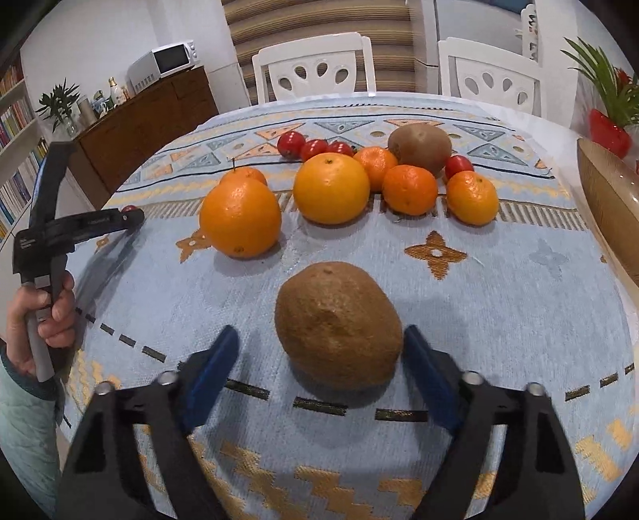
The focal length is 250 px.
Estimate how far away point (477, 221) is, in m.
0.15
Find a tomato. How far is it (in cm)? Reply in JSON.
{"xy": [291, 141], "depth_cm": 24.7}
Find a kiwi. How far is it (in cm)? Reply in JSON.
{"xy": [338, 327], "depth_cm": 8.6}
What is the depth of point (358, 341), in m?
0.09
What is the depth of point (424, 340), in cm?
9.7
